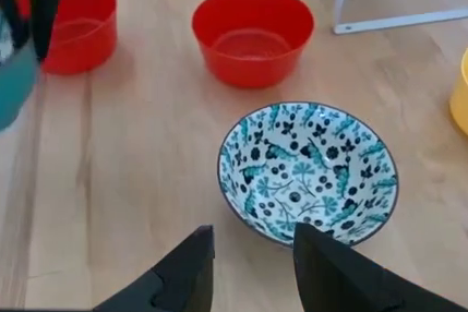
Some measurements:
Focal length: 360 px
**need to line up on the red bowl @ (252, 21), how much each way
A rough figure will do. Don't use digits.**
One inch right and three inches up.

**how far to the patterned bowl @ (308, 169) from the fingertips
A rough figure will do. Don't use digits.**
Eight inches.

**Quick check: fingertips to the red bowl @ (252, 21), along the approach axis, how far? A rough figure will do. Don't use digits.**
Thirteen inches.

